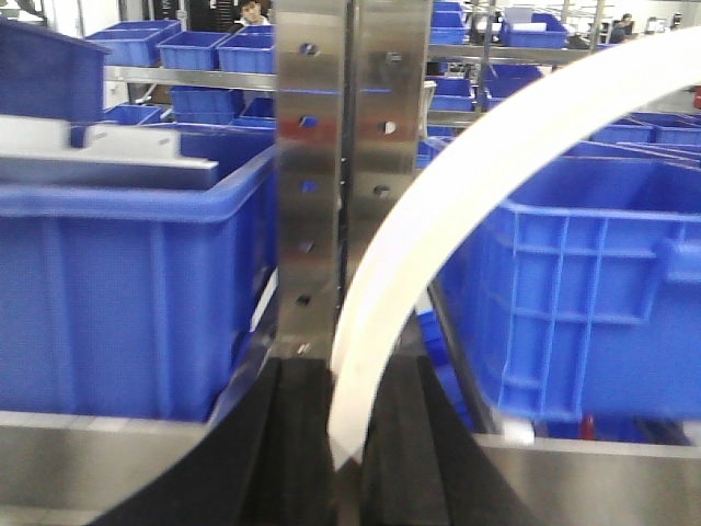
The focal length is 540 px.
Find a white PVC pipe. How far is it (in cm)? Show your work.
Pixel: (459, 186)
Edge pixels: (333, 373), (642, 38)
Size in the image = sqrt((642 - 333)^2 + (373 - 38)^2) = 456 px
Real size: about 7.9 cm
Distance = focal length * real size / size in the image = 540 * 7.9 / 456 = 9.4 cm
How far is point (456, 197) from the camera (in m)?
0.089
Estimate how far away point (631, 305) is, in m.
0.385
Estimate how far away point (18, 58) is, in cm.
77.0
